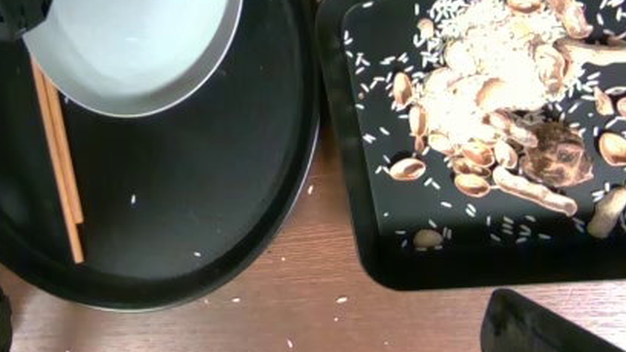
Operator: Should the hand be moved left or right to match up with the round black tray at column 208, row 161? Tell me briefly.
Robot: Hmm, left.
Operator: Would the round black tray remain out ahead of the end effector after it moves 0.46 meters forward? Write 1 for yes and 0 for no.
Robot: 0
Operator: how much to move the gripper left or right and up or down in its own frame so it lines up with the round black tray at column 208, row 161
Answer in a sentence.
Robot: Shift 0.027 meters to the left and 0.102 meters down.
